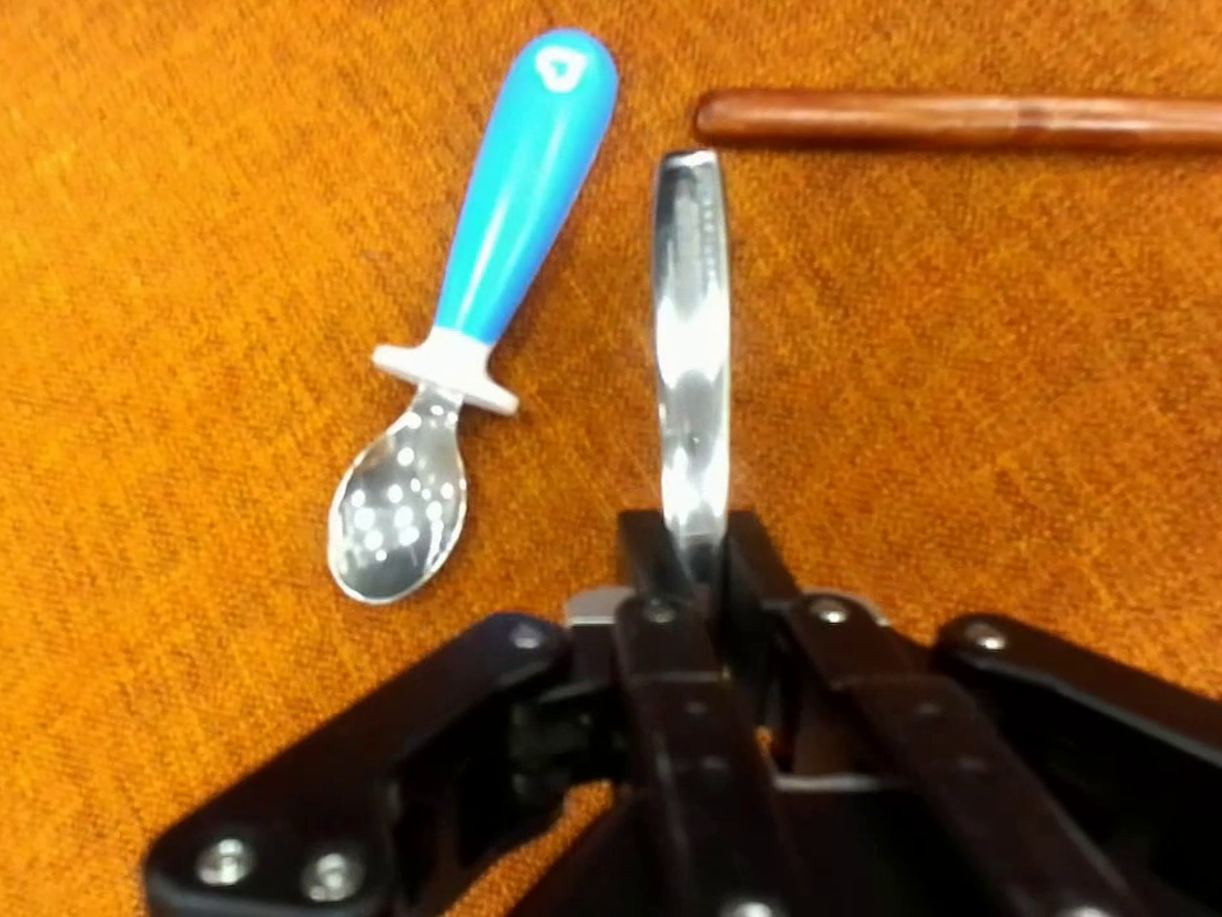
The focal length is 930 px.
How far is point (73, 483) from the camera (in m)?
0.22
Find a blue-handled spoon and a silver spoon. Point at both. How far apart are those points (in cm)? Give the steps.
Blue-handled spoon: at (527, 191), depth ~ 19.1 cm
Silver spoon: at (693, 344), depth ~ 15.4 cm
Gap in the image plane ~ 4.5 cm
Depth gap = 19.1 - 15.4 = 3.7 cm
Total distance = sqrt(gap in the image plane**2 + depth gap**2) = sqrt(4.5**2 + 3.7**2) = 5.8 cm
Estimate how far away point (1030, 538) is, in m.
0.18
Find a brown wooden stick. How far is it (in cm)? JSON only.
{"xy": [1025, 122], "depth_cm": 18.4}
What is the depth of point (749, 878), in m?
0.07
